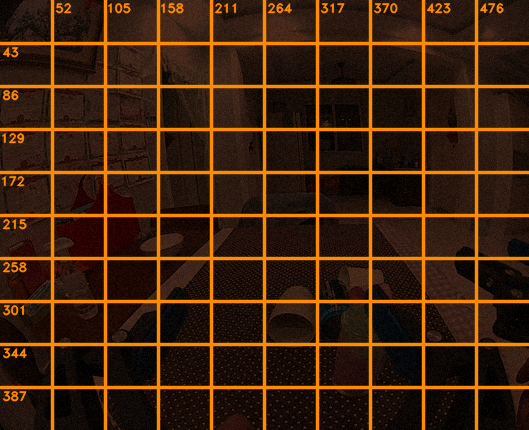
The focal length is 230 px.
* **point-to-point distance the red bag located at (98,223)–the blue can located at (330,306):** 91.3 cm
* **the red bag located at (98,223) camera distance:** 75.1 cm
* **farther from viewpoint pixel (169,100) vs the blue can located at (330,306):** Pixel (169,100)
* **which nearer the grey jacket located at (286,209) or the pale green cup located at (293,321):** The pale green cup
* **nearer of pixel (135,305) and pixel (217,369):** Pixel (217,369)
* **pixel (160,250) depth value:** 68.2 cm
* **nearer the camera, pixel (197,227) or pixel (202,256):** Pixel (202,256)
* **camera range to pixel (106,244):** 79.2 cm
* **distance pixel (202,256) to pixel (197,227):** 44.7 cm
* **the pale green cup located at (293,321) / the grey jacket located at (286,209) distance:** 83.3 cm
